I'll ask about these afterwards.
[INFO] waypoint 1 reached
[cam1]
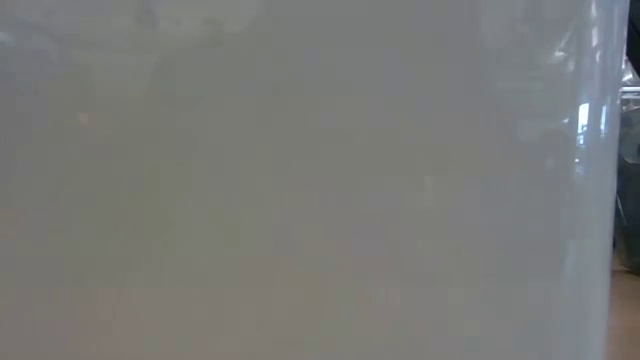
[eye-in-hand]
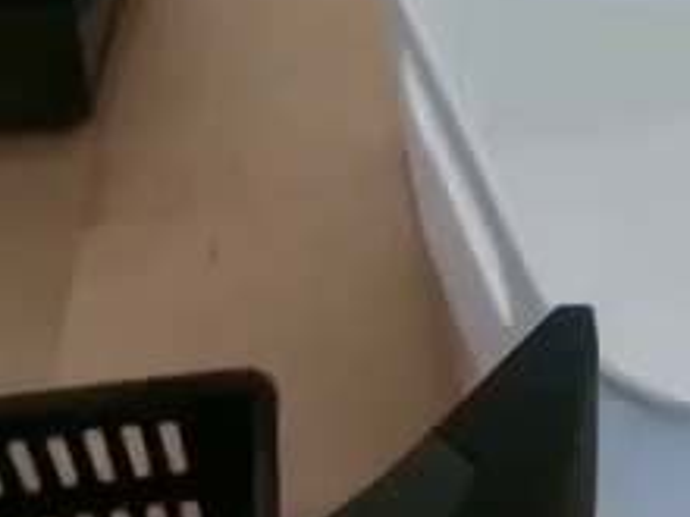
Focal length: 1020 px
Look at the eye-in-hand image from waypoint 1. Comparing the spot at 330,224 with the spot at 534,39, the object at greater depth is the spot at 330,224.
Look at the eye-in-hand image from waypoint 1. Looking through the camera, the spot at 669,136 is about 24.8 cm away.
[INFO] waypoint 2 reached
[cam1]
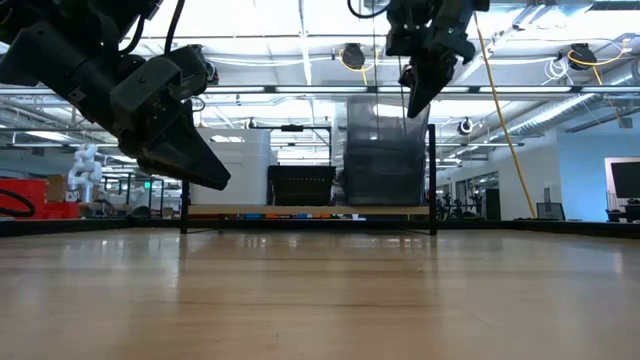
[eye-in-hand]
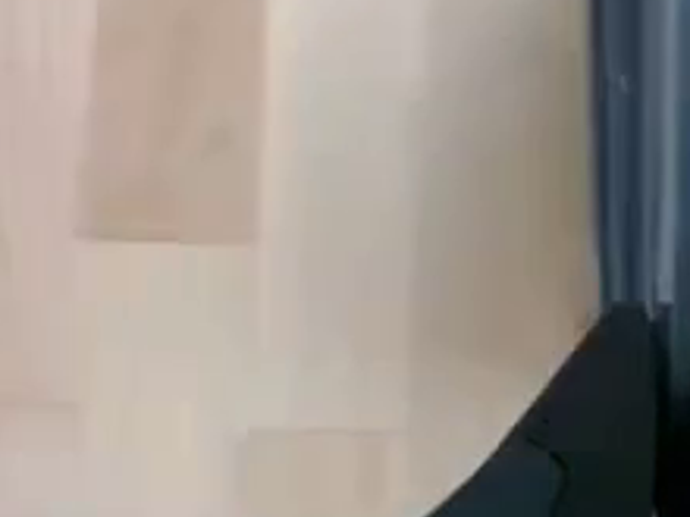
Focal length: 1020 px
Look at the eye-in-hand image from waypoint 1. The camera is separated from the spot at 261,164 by 32.6 cm.
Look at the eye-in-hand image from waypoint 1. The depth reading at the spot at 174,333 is 29.0 cm.
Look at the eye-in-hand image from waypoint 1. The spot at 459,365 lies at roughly 27.4 cm from the camera.
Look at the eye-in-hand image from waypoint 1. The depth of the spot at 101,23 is 33.1 cm.
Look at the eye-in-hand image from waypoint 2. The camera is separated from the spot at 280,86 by 31.0 cm.
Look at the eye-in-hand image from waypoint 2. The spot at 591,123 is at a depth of 30.1 cm.
